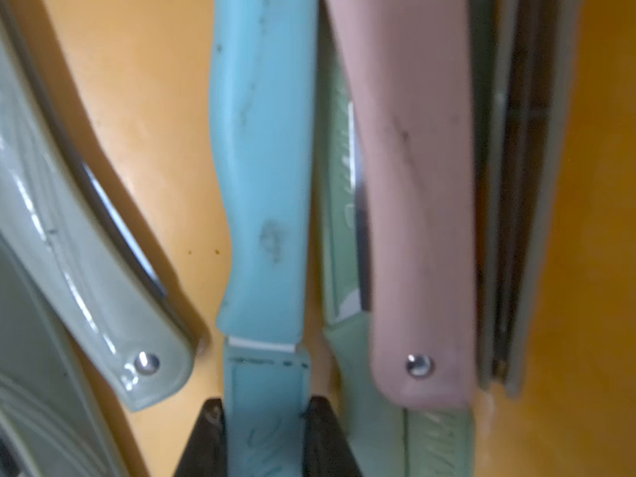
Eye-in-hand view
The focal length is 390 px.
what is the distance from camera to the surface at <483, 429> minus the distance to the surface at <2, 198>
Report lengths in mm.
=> 62
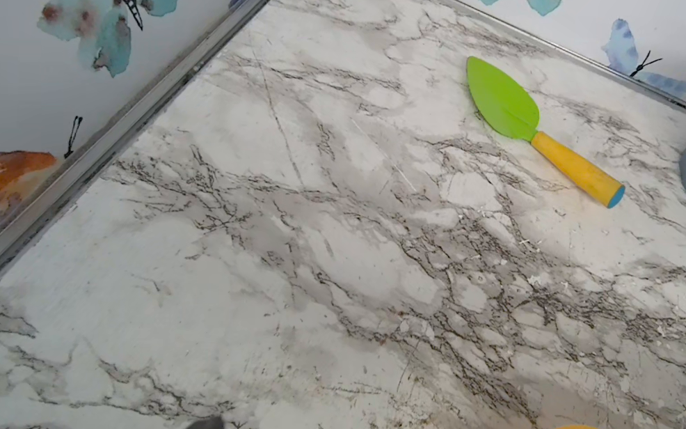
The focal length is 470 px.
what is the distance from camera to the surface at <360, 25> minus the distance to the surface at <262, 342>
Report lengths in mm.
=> 173
